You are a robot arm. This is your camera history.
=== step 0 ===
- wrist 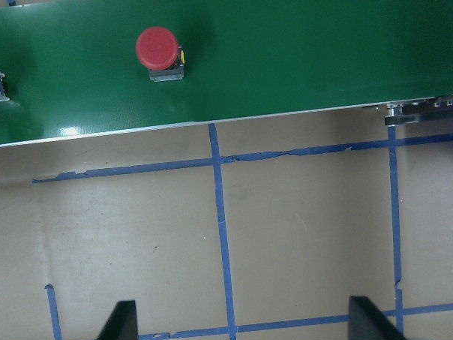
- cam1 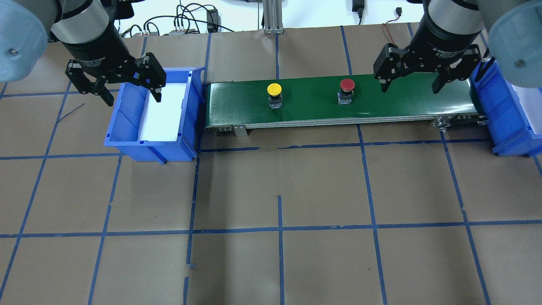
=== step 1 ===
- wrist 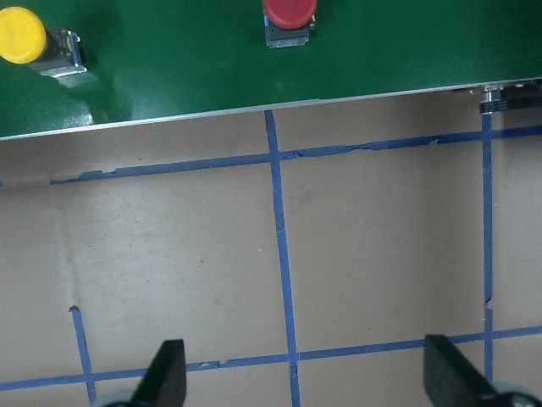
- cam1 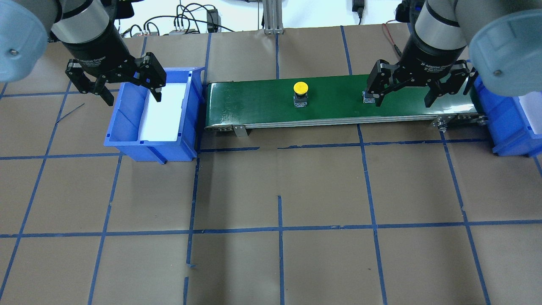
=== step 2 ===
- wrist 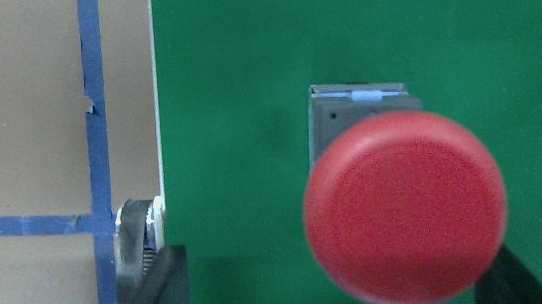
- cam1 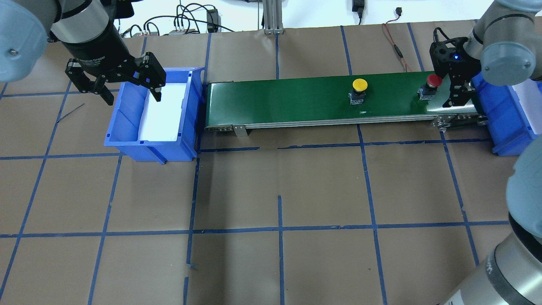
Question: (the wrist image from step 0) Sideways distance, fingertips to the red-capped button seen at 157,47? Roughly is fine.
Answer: 65 millimetres left

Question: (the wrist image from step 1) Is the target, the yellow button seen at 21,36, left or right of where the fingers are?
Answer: left

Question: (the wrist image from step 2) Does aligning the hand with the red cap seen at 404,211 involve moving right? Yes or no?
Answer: yes

